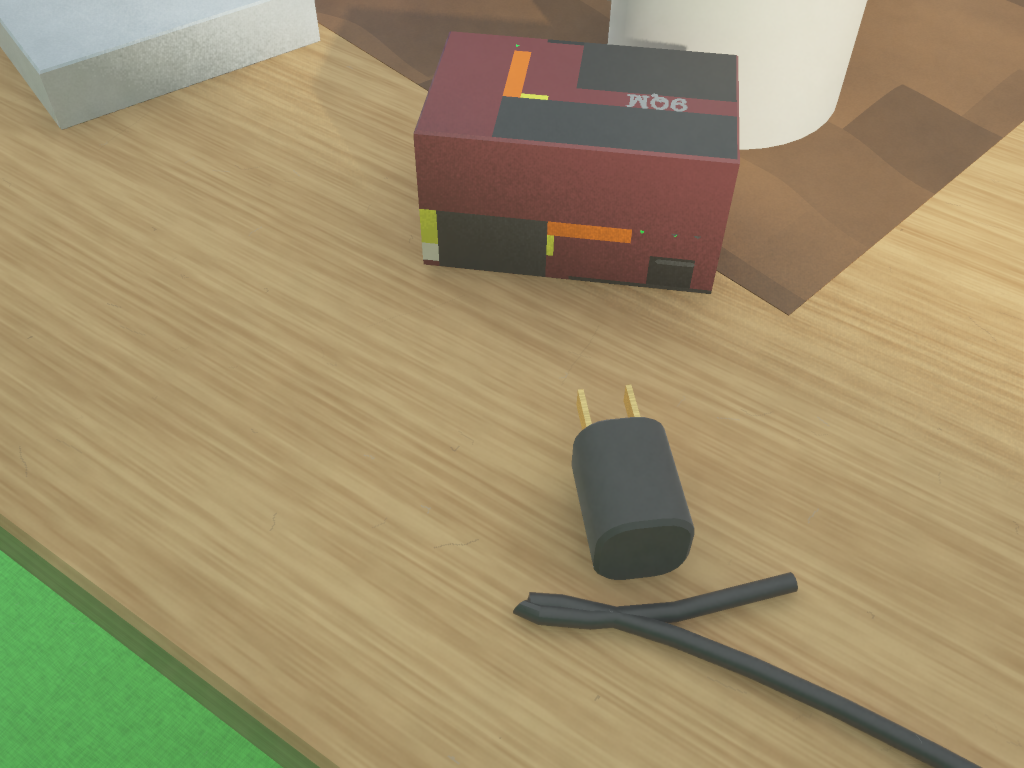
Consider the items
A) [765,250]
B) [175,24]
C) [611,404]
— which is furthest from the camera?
[175,24]

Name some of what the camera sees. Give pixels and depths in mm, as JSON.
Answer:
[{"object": "charger", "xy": [630, 494], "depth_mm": 225}]

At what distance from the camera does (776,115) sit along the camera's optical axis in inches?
13.51

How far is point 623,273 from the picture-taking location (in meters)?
0.301

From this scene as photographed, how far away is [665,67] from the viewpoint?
0.295m

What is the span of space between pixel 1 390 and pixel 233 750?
0.757 metres

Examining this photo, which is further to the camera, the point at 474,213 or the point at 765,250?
the point at 765,250

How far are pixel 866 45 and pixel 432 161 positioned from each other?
0.217 m

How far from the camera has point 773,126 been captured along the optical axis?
34.7cm

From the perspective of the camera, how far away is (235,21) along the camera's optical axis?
37.0 cm

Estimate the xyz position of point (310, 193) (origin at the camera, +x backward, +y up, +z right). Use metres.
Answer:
(-0.334, 0.064, -0.068)

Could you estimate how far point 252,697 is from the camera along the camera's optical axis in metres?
0.219

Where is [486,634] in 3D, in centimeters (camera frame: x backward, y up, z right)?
(-22.9, -5.8, -0.6)

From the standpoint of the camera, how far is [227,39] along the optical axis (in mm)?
373

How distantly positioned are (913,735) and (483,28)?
310 mm

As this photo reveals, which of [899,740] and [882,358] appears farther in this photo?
[882,358]

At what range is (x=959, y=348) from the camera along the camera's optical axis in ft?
0.951

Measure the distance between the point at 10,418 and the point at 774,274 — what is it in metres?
0.226
